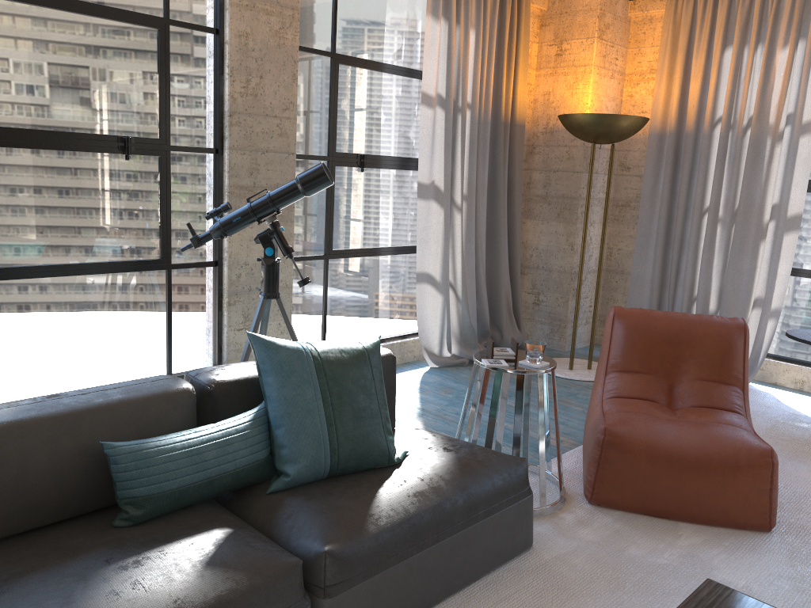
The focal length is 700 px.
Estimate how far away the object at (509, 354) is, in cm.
298.7
